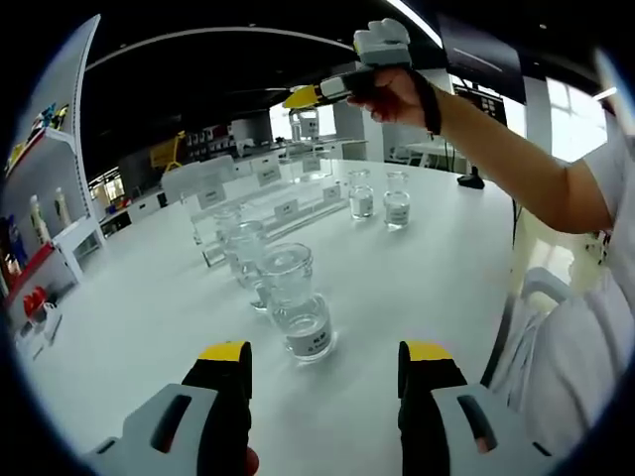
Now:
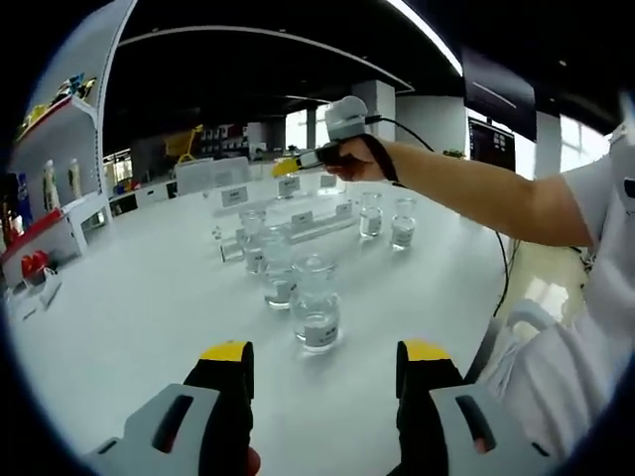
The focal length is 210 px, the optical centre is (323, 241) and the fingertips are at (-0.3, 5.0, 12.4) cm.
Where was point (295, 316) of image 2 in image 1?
[277, 325]
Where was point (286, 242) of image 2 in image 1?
[259, 239]
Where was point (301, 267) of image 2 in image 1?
[269, 269]
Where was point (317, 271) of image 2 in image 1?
[287, 272]
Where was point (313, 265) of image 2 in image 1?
[282, 265]
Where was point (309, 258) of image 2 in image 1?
[278, 257]
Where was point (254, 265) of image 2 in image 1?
[237, 267]
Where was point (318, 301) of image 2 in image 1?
[302, 304]
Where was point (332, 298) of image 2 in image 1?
[317, 299]
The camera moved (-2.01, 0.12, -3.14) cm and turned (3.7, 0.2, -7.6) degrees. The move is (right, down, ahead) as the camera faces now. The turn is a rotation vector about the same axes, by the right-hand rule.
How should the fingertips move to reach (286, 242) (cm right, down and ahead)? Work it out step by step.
In image 1: (259, 239)
Lens distortion: small
Corrected for the turn = (259, 239) rotated by (-3.7, -0.2, 7.6) degrees = (258, 244)
Shift in x = 258 - 286 = -28 px
Pixels from centre = 258 - 323 = -65 px
Depth = (focal length * move right - pixels from centre * move ahead) / shift = (210 * (-2.01) - (-65) * (-3.14)) / (-28) = (-422.1 - 204.1) / (-28) = -626.2 / (-28) = 22.4 cm
Right of the camera ≈ -4.1 cm
Down from the camera ≈ 0.1 cm
Offset = (right, down, depth) - fingertips = (-4.1, 0.1, 22.4) - (-0.3, 5.0, 12.4) = (-3.8, -4.9, 10.0) cm
If I closed now, would that point be between the fingertips? no
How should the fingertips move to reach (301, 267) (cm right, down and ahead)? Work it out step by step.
In image 1: (269, 269)
Lens distortion: small
Corrected for the turn = (269, 269) rotated by (-3.7, -0.2, 7.6) degrees = (264, 275)
Shift in x = 264 - 301 = -37 px
Pixels from centre = 264 - 323 = -59 px
Depth = (focal length * move right - pixels from centre * move ahead) / shift = (210 * (-2.01) - (-59) * (-3.14)) / (-37) = (-422.1 - 185.26) / (-37) = -607.36 / (-37) = 16.4 cm
Right of the camera = (x - centre x) * depth / focal length = (301 - 323) * 16.4 / 210 = -1.7 cm
Down from the camera = (y - centre y) * depth / focal length = (267 - 241) * 16.4 / 210 = 2.0 cm
Offset = (right, down, depth) - fingertips = (-1.7, 2.0, 16.4) - (-0.3, 5.0, 12.4) = (-1.4, -3.0, 4.0) cm
If I closed now, would that point be between the fingertips? no
